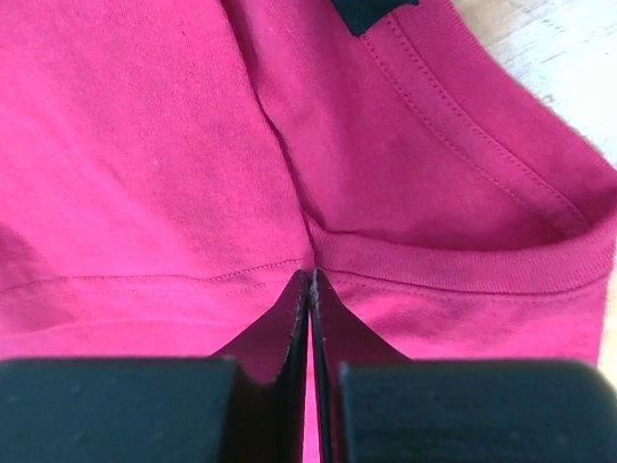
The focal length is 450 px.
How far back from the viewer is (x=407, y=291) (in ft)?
0.471

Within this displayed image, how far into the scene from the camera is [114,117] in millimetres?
141

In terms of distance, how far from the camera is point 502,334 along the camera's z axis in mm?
140

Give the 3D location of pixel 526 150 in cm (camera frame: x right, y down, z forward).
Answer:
(5.8, -2.1, 11.6)

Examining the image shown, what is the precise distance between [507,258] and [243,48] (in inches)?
3.78

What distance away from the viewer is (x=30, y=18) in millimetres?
134

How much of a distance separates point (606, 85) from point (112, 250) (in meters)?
0.170

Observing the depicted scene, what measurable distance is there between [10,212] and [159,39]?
10.6 cm

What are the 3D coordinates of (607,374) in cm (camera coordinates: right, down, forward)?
(9.9, 4.7, 14.5)

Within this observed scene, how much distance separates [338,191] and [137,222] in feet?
0.250

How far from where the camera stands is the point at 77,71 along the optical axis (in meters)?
0.138

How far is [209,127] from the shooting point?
135 mm

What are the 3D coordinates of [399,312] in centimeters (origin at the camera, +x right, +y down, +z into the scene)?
(3.1, 2.7, 15.0)

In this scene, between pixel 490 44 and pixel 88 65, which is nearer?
pixel 490 44

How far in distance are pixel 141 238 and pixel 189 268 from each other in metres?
0.021

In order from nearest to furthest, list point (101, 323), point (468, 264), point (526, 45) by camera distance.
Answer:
point (526, 45) < point (468, 264) < point (101, 323)

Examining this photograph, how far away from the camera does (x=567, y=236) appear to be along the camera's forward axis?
12.4cm

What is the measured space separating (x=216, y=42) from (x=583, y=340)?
141 millimetres

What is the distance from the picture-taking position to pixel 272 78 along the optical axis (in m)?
0.121

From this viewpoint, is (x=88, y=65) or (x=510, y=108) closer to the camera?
(x=510, y=108)

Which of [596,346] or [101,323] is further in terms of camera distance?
[101,323]

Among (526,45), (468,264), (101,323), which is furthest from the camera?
(101,323)

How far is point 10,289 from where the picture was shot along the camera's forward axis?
0.647 ft
